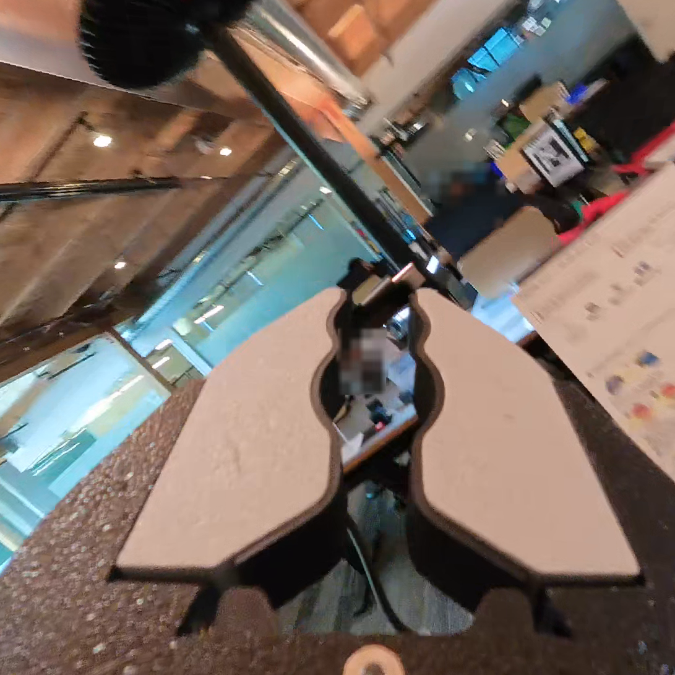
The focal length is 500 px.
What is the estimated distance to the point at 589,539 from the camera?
64 millimetres

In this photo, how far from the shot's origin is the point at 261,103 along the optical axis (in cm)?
91.6

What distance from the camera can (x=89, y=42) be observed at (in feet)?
2.720

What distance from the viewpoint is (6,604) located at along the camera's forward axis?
0.062 m

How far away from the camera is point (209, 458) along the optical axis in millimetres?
79

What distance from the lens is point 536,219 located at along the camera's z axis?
5.584 feet

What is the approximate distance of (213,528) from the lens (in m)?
0.069

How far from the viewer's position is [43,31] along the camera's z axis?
183.7 cm
